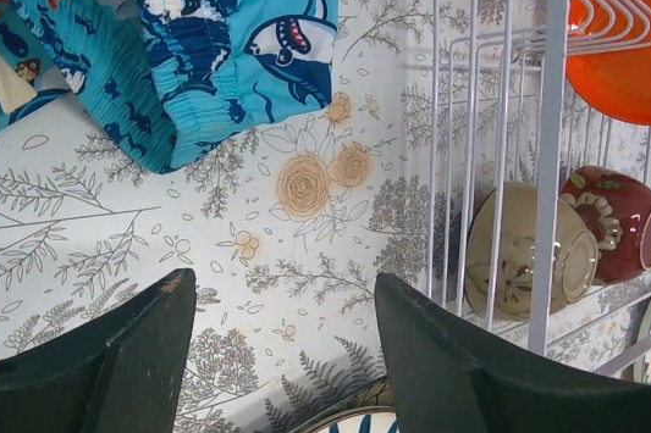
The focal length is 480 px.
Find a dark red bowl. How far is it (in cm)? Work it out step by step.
Location: (622, 212)
Endpoints: (597, 167), (643, 272)
Size in pixels = √((643 - 597)² + (272 - 167)²) = 115 px
Actual size ≈ 9.9 cm
Distance from the camera = focal length × actual size / size in pixels = 480 × 9.9 / 115 = 41.3 cm
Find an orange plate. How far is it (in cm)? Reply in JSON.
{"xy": [638, 85], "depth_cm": 38.4}
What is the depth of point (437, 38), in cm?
34.4
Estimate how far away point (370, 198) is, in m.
0.331
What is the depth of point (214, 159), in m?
0.263
